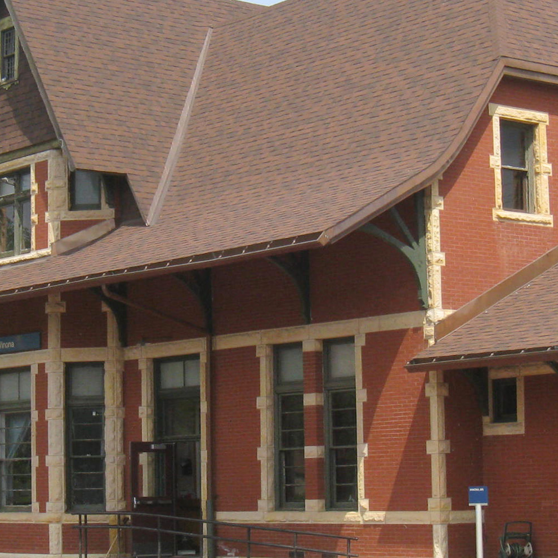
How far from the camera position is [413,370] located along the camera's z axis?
18.5m

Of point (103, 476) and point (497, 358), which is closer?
point (497, 358)

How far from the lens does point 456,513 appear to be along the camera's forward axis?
62.0 feet

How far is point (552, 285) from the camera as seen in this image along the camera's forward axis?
19.3 metres

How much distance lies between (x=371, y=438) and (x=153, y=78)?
8783 millimetres

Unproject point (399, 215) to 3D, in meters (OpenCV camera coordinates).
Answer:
(1.55, -0.82, 19.22)

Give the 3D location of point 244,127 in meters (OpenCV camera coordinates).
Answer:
(-0.54, -2.40, 23.38)

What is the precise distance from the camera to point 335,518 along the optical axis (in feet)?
64.6

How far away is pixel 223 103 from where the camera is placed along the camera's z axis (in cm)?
2457

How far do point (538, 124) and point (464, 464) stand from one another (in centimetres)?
491

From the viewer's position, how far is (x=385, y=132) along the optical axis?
20441mm

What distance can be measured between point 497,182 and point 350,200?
254 centimetres

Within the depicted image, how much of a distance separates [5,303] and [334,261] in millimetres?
6573

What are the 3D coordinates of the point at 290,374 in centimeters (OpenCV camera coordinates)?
(16, 132, 2081)

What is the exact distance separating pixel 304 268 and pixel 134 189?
13.3 ft

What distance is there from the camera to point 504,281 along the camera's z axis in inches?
783

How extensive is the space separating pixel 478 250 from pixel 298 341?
9.18ft

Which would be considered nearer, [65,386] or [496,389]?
[496,389]

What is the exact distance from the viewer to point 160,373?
2278 cm

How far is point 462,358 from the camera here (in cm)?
1786
